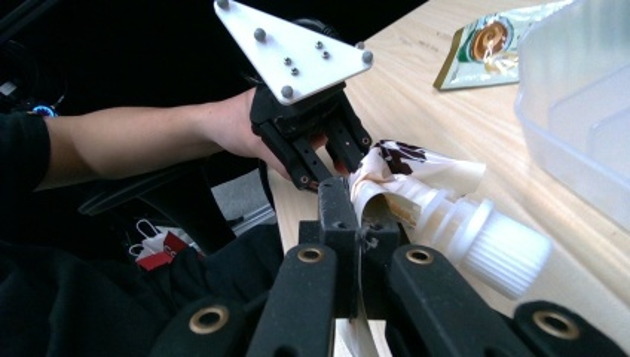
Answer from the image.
Prompt: Which is further off, the spot at pixel column 560, row 231 or the spot at pixel column 232, row 161?
Response: The spot at pixel column 232, row 161

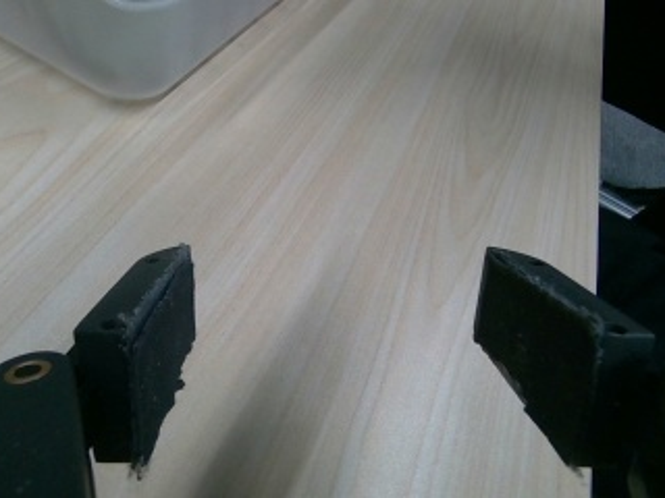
Prompt: Which is further off, the spot at pixel column 82, row 256 or the spot at pixel column 605, row 401?
Response: The spot at pixel column 82, row 256

